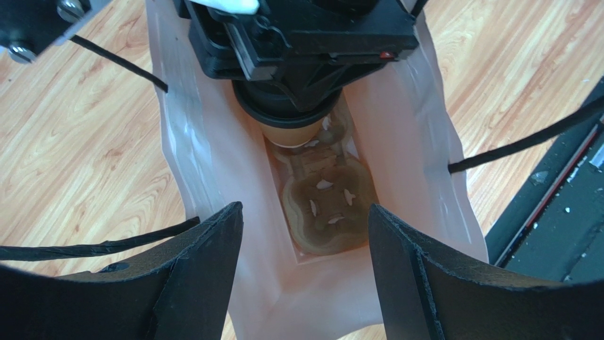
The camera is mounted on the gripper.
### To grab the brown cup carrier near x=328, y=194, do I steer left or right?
Right.

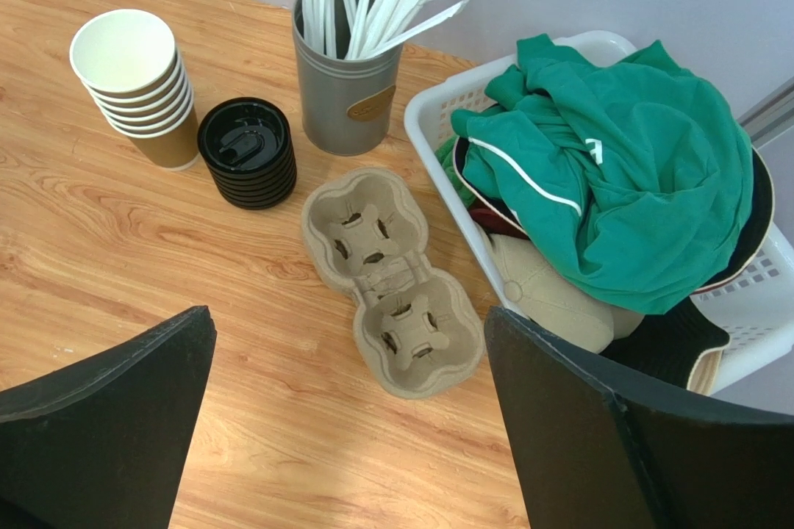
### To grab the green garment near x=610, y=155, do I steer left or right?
Right.

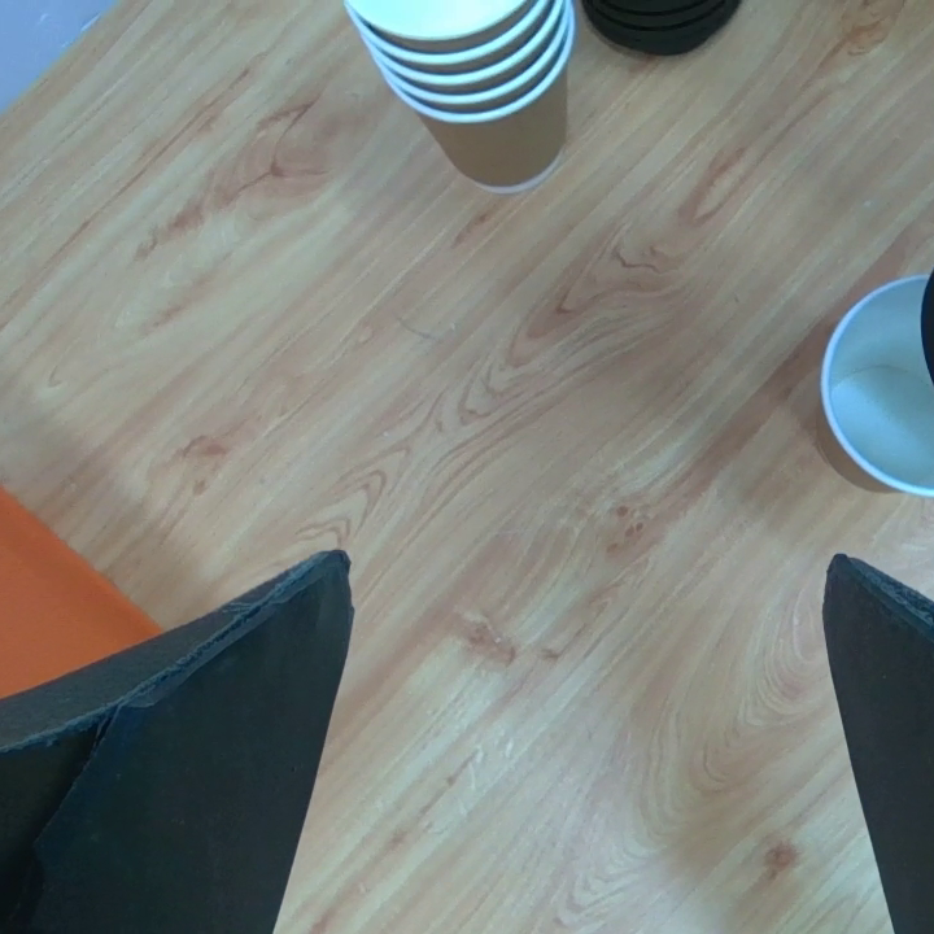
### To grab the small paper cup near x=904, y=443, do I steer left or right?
Right.

